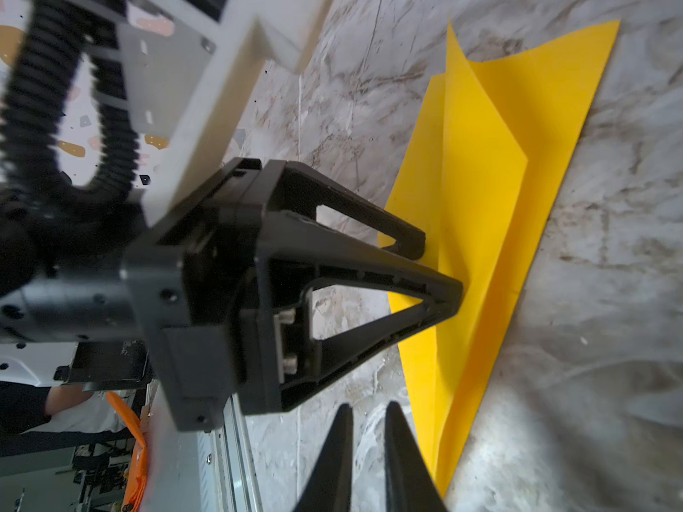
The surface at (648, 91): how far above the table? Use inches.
0.0

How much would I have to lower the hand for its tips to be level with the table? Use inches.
2.1

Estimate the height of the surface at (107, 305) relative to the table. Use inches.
4.9

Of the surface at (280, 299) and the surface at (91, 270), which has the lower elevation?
surface at (280, 299)

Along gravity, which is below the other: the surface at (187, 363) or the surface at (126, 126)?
surface at (187, 363)

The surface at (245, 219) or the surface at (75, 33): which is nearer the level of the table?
surface at (245, 219)

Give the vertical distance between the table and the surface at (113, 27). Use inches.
5.4

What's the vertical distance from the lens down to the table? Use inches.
4.8

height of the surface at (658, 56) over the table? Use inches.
0.0

